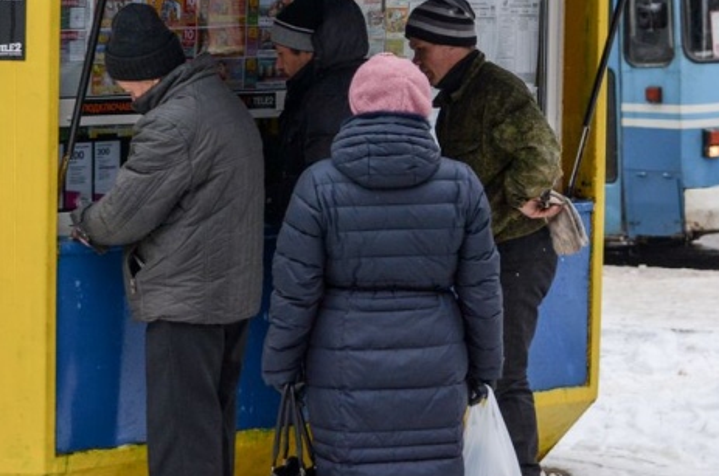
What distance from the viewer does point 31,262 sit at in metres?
9.07

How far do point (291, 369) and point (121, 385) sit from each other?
1329 millimetres

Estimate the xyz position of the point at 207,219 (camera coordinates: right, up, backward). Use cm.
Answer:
(-42, 5, -897)

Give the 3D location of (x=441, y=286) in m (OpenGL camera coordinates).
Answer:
(0.21, -0.12, -8.26)

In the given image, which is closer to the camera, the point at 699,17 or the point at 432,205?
the point at 432,205

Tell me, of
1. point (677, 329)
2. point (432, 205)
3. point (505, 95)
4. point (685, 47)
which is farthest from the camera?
point (685, 47)

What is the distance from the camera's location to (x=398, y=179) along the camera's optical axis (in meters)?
8.19

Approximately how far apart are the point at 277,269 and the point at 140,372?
1421 mm

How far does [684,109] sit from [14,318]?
1015cm

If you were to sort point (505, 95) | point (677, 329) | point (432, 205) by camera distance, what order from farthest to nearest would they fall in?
point (677, 329) → point (505, 95) → point (432, 205)

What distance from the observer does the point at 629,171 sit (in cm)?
1913

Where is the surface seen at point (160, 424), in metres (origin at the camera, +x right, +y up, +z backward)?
(-0.56, -0.52, -9.09)

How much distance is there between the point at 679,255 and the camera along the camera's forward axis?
824 inches

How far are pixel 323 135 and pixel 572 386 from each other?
1943 millimetres

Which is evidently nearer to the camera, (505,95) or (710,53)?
(505,95)

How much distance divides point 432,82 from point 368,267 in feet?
5.94

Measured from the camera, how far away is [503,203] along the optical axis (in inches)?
382

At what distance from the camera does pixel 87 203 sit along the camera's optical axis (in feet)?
29.9

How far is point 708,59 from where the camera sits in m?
18.9

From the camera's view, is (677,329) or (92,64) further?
(677,329)

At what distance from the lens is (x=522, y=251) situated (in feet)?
32.1

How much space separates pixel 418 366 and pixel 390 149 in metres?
0.55

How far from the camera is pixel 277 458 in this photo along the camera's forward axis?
27.9ft
